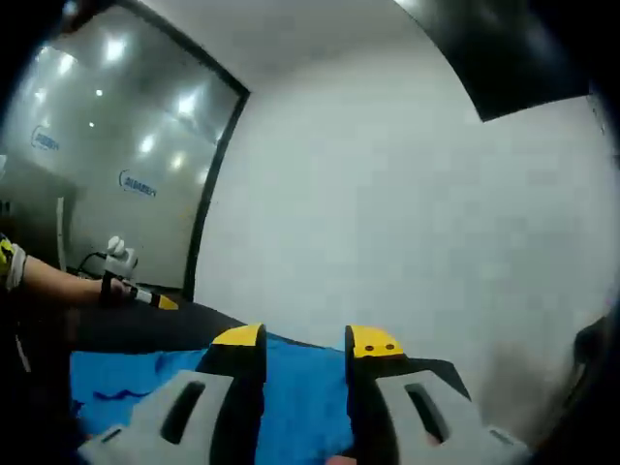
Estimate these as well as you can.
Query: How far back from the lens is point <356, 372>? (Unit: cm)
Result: Around 6.2 centimetres.
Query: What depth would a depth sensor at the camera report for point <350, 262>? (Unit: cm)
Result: Around 66.5 centimetres.
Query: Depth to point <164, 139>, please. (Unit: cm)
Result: Around 84.0 centimetres.
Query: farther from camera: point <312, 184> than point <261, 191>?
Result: No.
